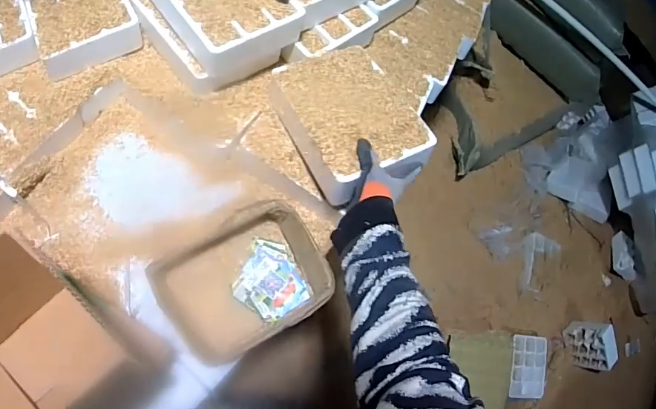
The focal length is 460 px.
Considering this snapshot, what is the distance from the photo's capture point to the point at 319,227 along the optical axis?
78.6 cm

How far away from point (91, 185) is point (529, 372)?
1638 mm

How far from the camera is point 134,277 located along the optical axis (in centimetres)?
68.8

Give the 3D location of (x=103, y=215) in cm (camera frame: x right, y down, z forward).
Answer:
(-37.3, 2.6, 70.4)

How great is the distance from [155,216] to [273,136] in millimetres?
242

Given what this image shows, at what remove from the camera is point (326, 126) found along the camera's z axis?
2.177 feet

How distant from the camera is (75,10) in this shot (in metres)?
0.66

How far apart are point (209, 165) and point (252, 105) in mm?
127

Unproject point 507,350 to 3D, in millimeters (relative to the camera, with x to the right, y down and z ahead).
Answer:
(703, 545, 1561)

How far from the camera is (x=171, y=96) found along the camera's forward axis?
0.72m

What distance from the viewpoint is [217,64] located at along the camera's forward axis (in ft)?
2.16

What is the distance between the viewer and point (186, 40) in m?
0.68

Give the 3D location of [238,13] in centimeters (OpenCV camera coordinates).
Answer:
(-13.1, -29.9, 66.2)

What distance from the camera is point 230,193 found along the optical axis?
76.4 centimetres

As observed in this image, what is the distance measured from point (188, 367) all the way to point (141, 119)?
45.8 centimetres

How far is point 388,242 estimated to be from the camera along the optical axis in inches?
21.86
